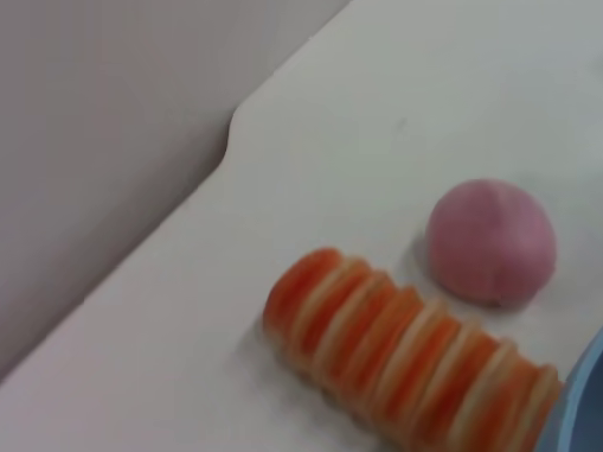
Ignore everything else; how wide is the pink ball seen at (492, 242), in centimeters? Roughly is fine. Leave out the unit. 6
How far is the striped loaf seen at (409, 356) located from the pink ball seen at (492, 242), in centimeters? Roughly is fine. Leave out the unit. 7
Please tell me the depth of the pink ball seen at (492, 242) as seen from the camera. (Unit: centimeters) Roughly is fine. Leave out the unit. 34
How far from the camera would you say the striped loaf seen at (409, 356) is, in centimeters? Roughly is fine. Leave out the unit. 30
